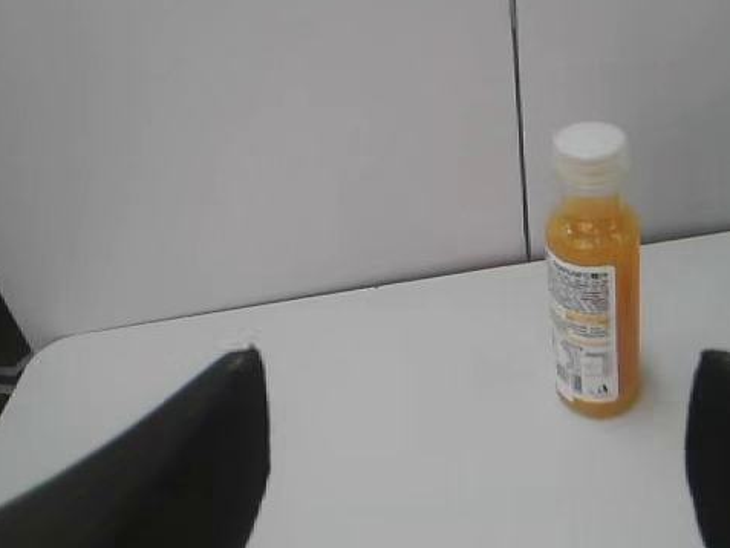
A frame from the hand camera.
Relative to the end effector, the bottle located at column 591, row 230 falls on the right.
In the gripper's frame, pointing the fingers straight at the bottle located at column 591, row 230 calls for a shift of 6.6 cm right and 8.0 cm down.
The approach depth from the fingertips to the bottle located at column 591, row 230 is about 27.2 cm.
